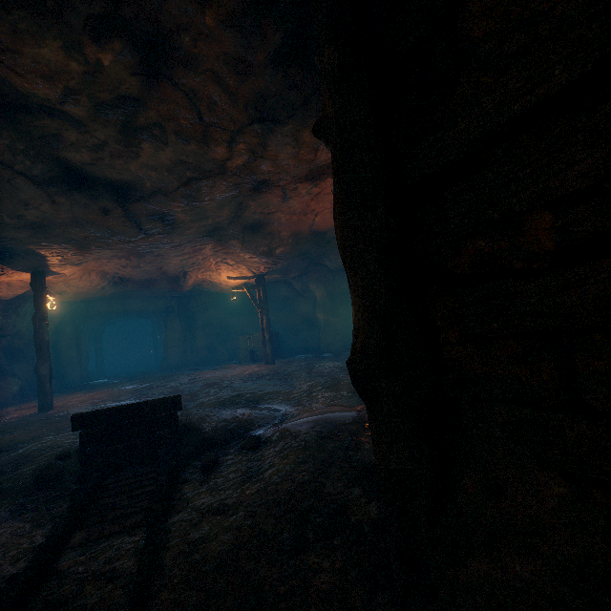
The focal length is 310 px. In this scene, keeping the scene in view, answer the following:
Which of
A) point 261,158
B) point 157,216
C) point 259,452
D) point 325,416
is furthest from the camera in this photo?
point 157,216

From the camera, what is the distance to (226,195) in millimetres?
7215

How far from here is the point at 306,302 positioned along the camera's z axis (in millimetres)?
21016

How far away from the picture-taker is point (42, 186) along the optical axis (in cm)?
581

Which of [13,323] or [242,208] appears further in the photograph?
[13,323]

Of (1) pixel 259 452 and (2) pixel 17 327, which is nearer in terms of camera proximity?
(1) pixel 259 452

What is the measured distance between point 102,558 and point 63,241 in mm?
8368

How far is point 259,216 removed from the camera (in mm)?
8945

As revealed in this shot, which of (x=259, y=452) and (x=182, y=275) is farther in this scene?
(x=182, y=275)

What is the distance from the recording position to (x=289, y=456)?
3252mm

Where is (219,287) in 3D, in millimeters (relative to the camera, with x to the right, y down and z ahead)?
(-4998, -1022, 17672)

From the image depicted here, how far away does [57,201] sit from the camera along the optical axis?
20.7 feet

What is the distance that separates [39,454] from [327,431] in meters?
4.35

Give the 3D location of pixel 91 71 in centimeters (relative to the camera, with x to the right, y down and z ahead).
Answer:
(-261, -285, 371)

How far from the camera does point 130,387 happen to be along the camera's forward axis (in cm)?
1341

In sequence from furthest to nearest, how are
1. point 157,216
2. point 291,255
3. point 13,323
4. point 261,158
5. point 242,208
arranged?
point 13,323
point 291,255
point 242,208
point 157,216
point 261,158

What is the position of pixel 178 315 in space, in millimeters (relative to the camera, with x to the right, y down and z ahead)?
(-9165, 721, 21969)

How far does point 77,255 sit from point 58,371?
42.2 feet

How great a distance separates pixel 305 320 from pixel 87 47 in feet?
61.5

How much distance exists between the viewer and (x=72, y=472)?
3863mm

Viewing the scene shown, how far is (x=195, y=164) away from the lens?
5.88m

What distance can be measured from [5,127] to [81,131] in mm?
982

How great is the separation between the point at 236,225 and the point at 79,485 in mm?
7568
